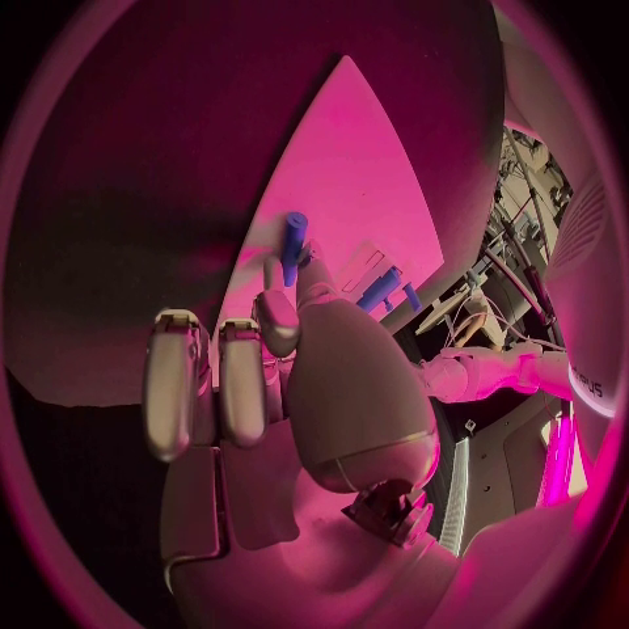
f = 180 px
Question: Estimate the distance from the camera to the peg at (292, 240). Roughly is fine.
Answer: 4 inches.

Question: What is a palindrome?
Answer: A palindrome is a word or phrase that reads the same forwards and backwards, such as 'level'.

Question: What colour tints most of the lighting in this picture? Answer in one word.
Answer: Pink

Question: In terms of depth, which comes first from the camera: the surface at (379, 240) or the surface at (243, 171)?
Answer: The surface at (243, 171).

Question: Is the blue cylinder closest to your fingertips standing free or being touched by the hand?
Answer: Touched by the hand

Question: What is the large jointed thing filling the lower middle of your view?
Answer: It is a robotic hand with thick, rounded fingers.

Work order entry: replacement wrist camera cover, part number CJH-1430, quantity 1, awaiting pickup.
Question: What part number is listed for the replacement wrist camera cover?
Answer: CJH-1430

